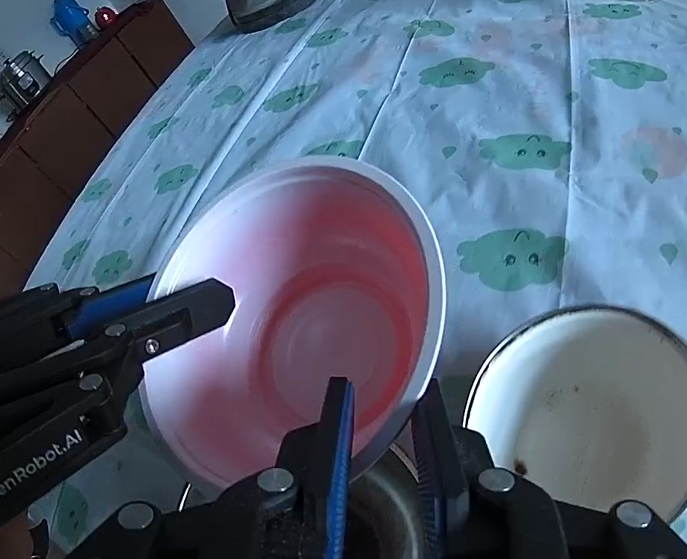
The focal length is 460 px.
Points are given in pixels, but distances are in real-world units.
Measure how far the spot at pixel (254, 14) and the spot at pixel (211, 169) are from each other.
14.9 inches.

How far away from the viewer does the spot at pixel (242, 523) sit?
2.7 inches.

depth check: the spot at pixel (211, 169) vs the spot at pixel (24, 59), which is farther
The spot at pixel (24, 59).

